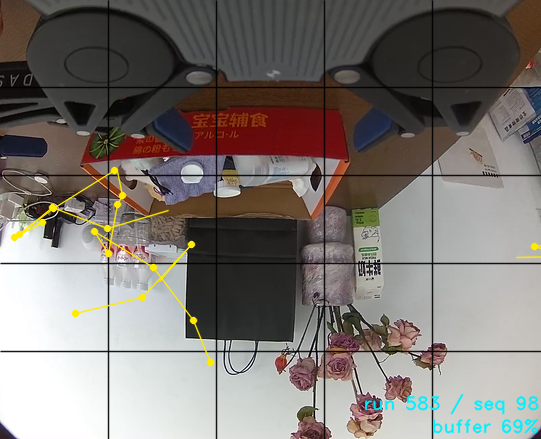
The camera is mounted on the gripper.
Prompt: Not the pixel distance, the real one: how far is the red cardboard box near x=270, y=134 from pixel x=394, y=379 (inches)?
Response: 21.9 inches

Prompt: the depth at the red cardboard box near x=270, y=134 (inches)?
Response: 10.2 inches

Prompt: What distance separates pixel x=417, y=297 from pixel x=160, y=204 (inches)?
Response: 29.5 inches

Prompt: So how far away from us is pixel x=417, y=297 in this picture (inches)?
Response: 25.9 inches

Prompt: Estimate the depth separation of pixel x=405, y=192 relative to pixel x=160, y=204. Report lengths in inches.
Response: 11.3 inches

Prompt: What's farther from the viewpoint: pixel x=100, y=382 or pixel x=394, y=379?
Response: pixel x=100, y=382

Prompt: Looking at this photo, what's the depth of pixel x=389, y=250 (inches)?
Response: 27.5 inches

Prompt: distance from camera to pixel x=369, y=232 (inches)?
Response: 24.0 inches

